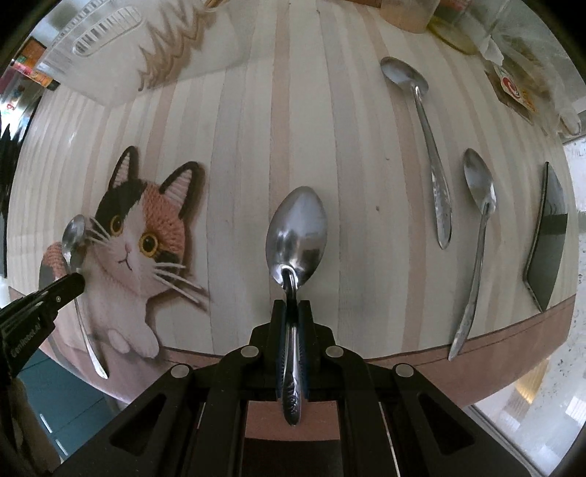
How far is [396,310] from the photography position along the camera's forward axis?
0.134m

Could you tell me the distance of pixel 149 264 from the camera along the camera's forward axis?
0.462 feet

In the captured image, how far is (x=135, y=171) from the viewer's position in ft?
0.471

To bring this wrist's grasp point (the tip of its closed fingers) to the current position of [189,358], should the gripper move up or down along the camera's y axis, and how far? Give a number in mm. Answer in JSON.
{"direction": "down", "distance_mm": 46}

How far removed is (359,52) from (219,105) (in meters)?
0.126

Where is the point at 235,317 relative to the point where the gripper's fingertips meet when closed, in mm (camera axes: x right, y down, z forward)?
(-39, 10, 8)

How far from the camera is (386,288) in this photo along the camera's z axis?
0.441ft

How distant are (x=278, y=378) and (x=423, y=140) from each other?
16.8 cm

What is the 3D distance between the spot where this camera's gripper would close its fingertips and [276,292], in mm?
16

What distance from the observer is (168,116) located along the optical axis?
144 mm

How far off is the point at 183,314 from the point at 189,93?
0.567 feet

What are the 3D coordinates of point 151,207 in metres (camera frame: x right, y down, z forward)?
(-0.105, -0.026, 0.142)

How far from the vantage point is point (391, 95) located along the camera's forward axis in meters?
0.136

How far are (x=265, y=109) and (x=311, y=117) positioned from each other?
0.033 meters

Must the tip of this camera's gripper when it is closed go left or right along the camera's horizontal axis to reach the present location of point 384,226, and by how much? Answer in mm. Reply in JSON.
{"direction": "right", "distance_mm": 54}

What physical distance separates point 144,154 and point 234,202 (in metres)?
0.095

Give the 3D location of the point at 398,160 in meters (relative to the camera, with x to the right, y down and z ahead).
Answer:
(0.068, -0.055, 0.134)

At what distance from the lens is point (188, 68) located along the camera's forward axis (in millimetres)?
146

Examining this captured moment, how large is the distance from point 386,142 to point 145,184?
6.96 inches

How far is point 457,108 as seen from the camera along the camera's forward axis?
135mm

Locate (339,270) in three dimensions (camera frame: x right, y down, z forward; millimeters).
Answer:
(26, 16, 135)

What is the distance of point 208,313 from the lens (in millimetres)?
138
